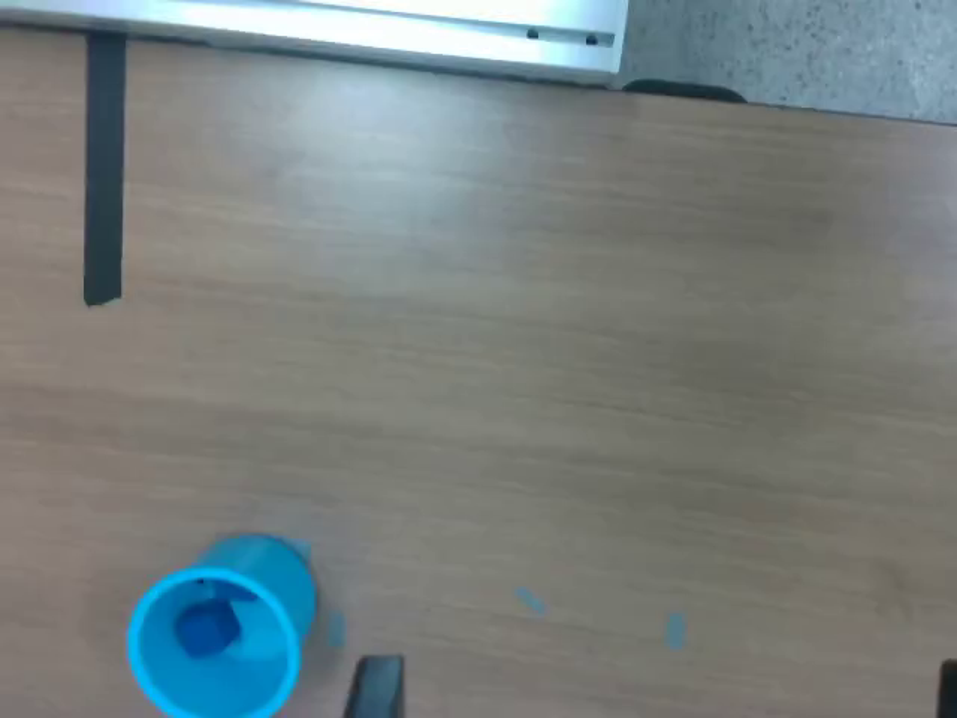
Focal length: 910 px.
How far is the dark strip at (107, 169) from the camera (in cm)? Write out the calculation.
True size ~ 2.3 cm
Opposite edges: (86, 169), (125, 170)
Size in the image = sqrt((125 - 86)**2 + (170 - 169)**2) = 39 px
Depth = focal length * true size / size in the image = 910 * 2.3 / 39 = 53.7 cm
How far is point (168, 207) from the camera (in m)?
0.547
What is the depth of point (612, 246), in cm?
53.4
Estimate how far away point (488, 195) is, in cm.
53.3
